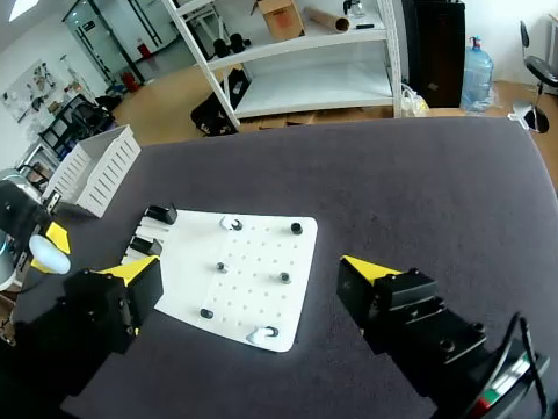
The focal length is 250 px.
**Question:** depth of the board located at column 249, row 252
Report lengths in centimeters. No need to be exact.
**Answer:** roughly 30 cm

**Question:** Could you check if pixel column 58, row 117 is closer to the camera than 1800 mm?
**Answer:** no

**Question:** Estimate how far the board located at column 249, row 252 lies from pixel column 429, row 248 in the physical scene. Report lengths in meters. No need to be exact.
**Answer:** roughly 0.21 m

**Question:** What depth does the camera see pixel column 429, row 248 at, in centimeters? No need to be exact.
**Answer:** roughly 23 cm

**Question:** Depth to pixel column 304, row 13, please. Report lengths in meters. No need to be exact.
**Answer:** roughly 1.23 m

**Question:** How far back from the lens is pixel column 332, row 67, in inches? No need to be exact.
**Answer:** roughly 63 in

